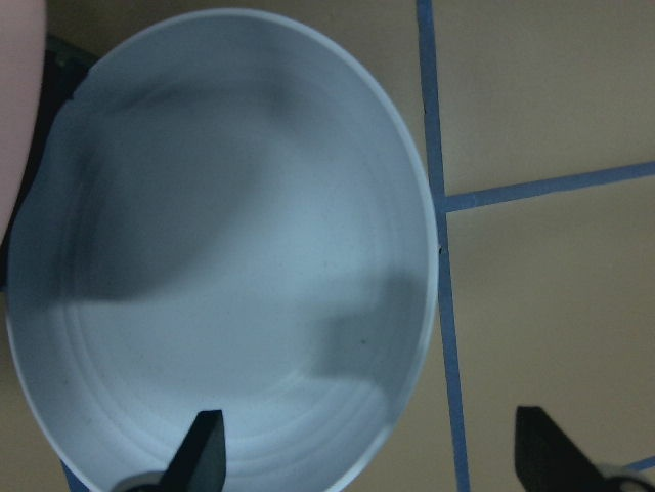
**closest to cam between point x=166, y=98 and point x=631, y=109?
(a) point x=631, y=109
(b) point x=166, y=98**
(b)

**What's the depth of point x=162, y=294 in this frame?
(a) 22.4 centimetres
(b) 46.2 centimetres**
(a)

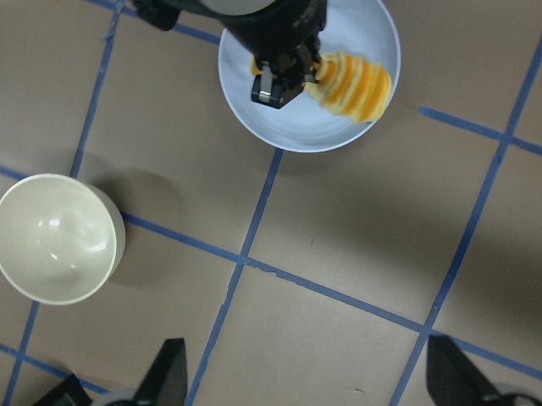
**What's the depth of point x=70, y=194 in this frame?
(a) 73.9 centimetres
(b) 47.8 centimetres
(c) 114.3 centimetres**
(b)

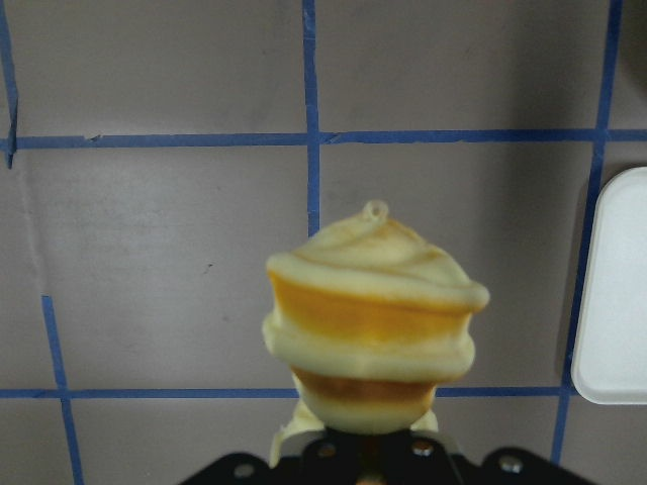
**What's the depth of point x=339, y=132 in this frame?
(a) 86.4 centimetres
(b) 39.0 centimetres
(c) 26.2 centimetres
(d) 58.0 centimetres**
(b)

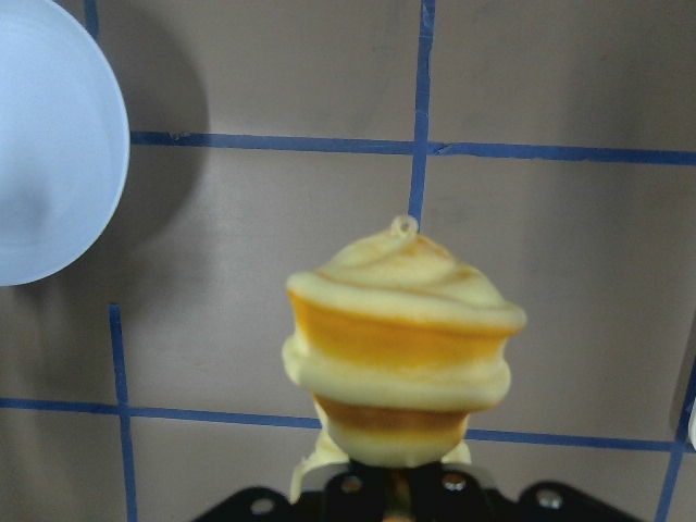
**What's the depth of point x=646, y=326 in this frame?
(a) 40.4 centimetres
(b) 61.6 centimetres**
(a)

